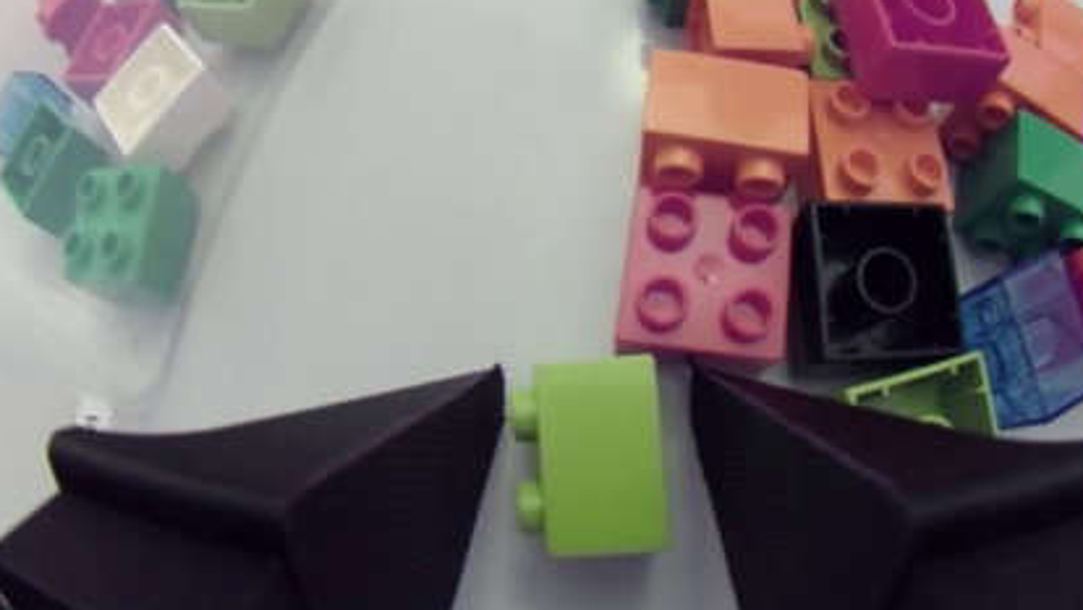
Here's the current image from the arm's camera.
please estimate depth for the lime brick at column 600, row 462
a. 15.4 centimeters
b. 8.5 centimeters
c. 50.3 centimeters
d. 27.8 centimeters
b. 8.5 centimeters

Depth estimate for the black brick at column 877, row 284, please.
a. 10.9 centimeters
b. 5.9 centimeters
a. 10.9 centimeters

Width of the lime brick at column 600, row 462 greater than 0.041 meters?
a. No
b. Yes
a. No

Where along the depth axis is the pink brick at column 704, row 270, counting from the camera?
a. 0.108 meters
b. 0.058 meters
a. 0.108 meters

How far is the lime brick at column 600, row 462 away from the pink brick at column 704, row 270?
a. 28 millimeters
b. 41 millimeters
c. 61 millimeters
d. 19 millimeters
b. 41 millimeters

